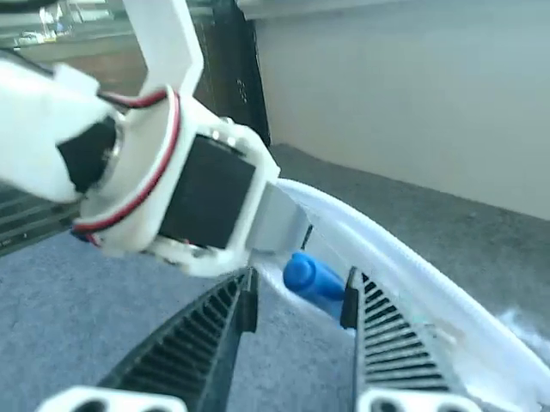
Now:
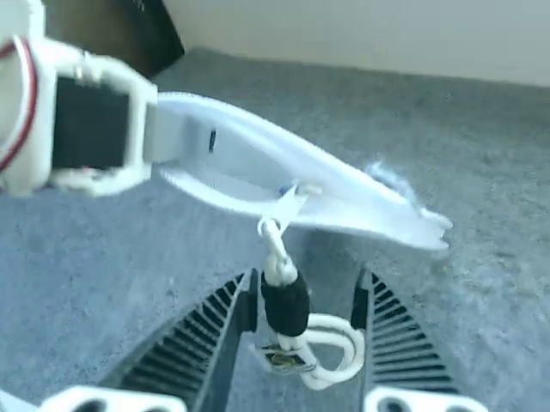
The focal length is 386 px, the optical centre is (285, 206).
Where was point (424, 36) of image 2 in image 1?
[531, 176]
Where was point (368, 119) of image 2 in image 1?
[458, 249]
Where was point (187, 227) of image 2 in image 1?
hidden
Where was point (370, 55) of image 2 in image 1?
[466, 183]
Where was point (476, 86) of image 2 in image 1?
out of view
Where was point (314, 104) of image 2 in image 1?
[397, 220]
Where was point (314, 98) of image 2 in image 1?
[398, 214]
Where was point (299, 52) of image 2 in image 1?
[388, 167]
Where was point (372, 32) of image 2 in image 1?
[472, 162]
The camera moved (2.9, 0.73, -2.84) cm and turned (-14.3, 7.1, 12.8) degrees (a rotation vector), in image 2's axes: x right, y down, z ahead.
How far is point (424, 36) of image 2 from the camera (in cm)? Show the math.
In image 1: (531, 176)
Lens distortion: small
With the camera's turn undone = (531, 176) rotated by (14.3, -7.1, -12.8) degrees = (459, 31)
Parallax in x = 459 - 424 = 35 px
Pixels from centre = 459 - 285 = 174 px
Depth = (focal length * move right - pixels from centre * move ahead) / parallax = (386 * 2.9 - 174 * (-2.84)) / 35 = (1119.4 - (-494.16)) / 35 = 1613.56 / 35 = 46.1 cm
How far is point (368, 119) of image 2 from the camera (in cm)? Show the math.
In image 1: (458, 249)
Lens distortion: small
With the camera's turn undone = (458, 249) rotated by (14.3, -7.1, -12.8) degrees = (400, 120)
Parallax in x = 400 - 368 = 32 px
Pixels from centre = 400 - 285 = 115 px
Depth = (focal length * move right - pixels from centre * move ahead) / parallax = (386 * 2.9 - 115 * (-2.84)) / 32 = (1119.4 - (-326.6)) / 32 = 1446 / 32 = 45.2 cm
